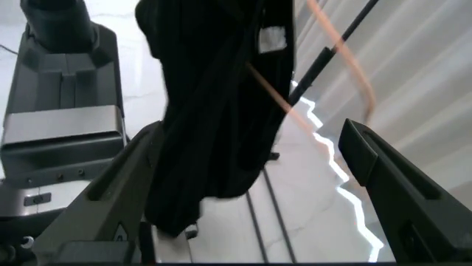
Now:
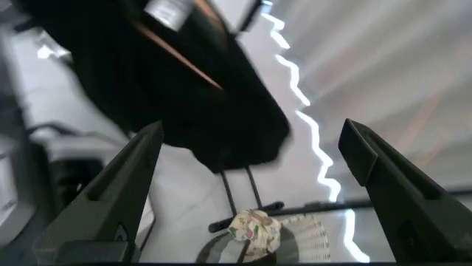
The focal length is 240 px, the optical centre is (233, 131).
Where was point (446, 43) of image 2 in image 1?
out of view
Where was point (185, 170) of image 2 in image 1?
[230, 242]
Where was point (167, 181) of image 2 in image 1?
[211, 252]
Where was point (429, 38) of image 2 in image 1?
out of view
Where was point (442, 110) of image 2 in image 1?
out of view
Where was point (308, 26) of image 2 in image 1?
[354, 106]
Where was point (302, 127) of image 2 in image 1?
[351, 206]
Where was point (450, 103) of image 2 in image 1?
out of view
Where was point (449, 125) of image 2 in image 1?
out of view
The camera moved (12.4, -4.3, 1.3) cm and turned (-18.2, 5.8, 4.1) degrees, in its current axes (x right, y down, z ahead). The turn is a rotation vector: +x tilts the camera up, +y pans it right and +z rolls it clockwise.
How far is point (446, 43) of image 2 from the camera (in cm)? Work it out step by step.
In image 1: out of view, so can't triangulate
Depth by eye: about 78.7 cm
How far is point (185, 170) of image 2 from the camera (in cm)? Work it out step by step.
In image 1: (230, 242)
Lens distortion: small
Corrected for the turn = (230, 242) rotated by (18.2, -5.8, -4.1) degrees = (211, 160)
Parallax in x = 211 - 185 = 26 px
Pixels from centre = 211 - 233 = -22 px
Depth = (focal length * move right - pixels from centre * move ahead) / parallax = (240 * 12.4 - (-22) * 1.3) / 26 = (2976 - (-28.6)) / 26 = 3004.6 / 26 = 115.6 cm
